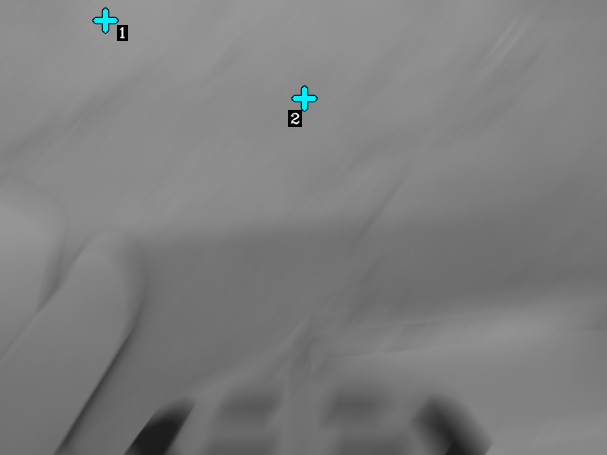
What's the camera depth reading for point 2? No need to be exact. 26 cm
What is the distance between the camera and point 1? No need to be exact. 25 cm
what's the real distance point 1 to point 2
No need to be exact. 14 cm
